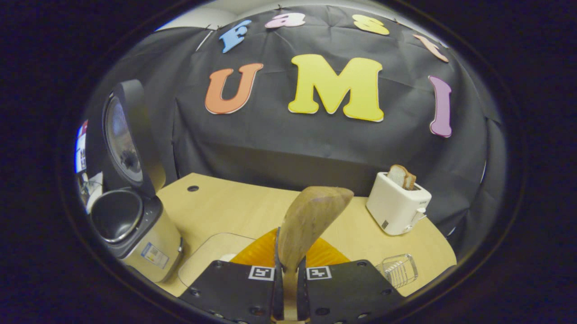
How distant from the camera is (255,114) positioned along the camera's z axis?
0.571 m

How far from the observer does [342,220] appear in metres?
0.434

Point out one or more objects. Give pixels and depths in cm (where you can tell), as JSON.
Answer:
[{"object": "white toaster", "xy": [396, 204], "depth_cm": 32.0}, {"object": "wooden spoon", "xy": [309, 225], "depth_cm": 7.0}, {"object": "wire chopstick holder", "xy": [399, 270]}]

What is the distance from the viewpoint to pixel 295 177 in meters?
0.615

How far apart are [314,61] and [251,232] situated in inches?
28.87

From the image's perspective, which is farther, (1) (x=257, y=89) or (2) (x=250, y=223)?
(1) (x=257, y=89)

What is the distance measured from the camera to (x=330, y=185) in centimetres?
59.3

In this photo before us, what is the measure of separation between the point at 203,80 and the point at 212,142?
44.0 cm

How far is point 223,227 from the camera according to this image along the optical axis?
339 mm

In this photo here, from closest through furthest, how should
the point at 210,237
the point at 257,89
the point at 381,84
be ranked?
the point at 210,237 < the point at 381,84 < the point at 257,89

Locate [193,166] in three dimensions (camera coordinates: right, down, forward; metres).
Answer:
(-0.581, 0.007, 0.729)

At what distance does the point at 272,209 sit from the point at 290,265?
0.428 m

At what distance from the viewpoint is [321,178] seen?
0.586 m

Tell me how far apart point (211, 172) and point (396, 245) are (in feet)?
2.956

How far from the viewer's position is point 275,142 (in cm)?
57.7

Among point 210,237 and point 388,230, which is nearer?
point 210,237

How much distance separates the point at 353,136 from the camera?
491mm

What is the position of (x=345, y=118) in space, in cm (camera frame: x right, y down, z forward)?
(20.6, -20.0, 48.2)
